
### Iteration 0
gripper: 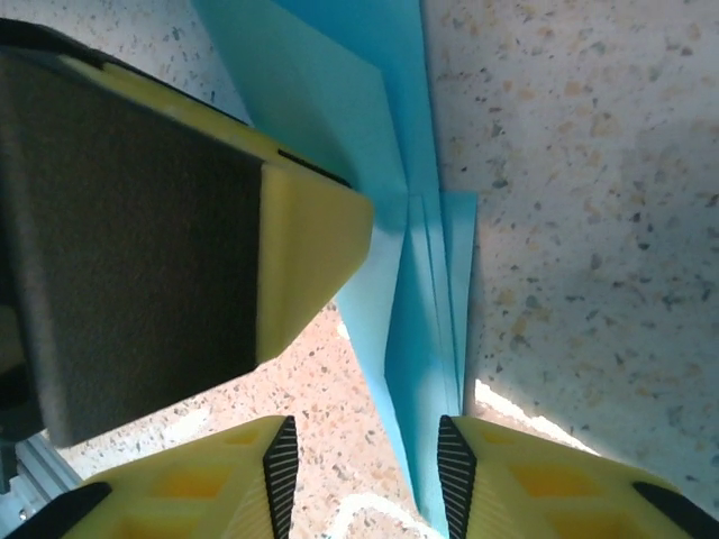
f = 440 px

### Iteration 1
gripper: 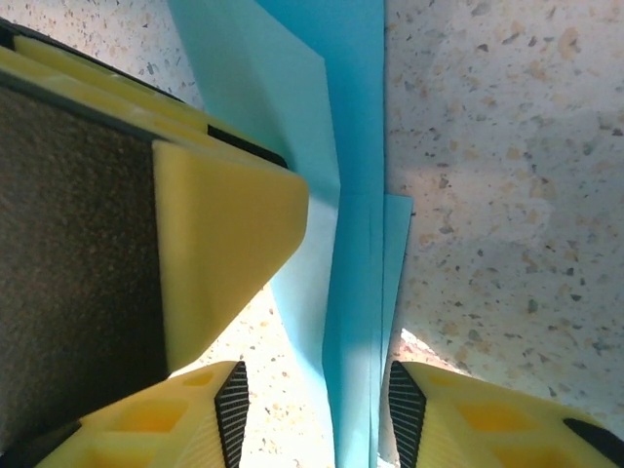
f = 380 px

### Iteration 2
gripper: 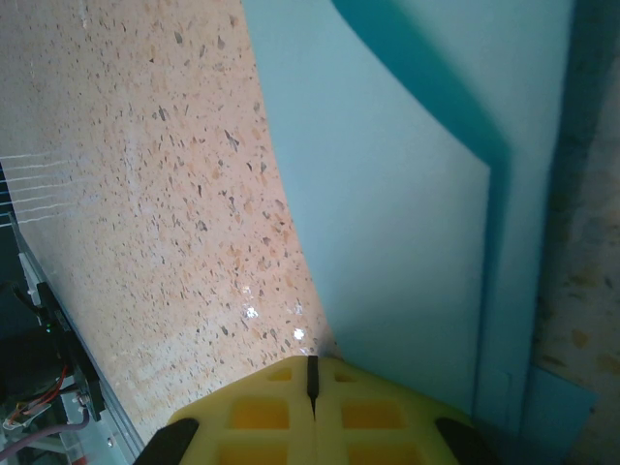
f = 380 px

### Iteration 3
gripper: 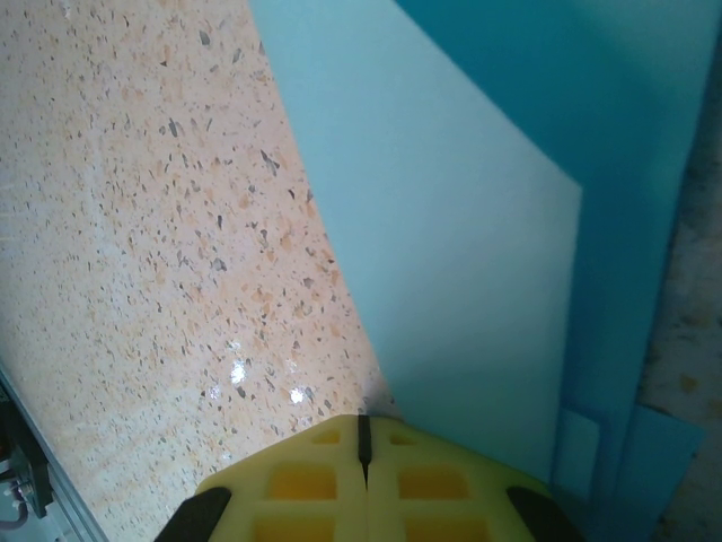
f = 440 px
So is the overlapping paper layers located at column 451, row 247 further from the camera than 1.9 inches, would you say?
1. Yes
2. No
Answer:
1
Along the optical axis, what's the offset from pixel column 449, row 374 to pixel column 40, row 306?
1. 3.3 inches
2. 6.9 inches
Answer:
2
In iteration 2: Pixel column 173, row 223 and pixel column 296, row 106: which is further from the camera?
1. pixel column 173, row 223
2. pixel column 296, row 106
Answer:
1
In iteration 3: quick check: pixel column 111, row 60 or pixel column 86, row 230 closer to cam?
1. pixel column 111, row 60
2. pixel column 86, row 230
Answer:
1
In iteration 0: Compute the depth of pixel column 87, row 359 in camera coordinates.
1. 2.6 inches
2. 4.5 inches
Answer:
1
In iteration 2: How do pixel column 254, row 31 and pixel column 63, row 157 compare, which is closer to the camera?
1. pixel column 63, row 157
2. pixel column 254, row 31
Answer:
2
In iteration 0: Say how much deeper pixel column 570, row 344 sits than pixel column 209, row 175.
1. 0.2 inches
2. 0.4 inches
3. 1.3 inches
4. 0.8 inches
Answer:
3
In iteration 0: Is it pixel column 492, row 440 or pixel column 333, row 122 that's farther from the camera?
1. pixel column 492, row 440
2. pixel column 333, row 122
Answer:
2
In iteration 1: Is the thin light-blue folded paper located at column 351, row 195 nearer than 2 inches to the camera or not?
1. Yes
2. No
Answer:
2
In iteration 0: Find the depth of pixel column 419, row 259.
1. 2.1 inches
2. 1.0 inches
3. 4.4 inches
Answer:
3
